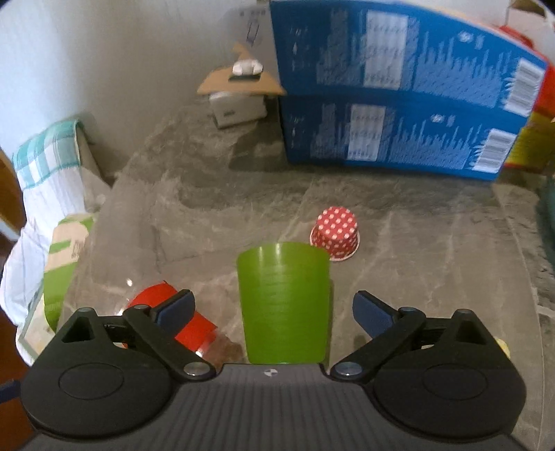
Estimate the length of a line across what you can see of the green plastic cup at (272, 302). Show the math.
Actual size ≈ 6.3 cm
Edge pixels: (241, 304), (330, 301)
Apparent size = sqrt((330 - 241)^2 + (304 - 301)^2) = 89 px
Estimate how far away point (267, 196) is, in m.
0.296
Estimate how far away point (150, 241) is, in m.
0.282
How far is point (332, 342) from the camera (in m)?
0.198
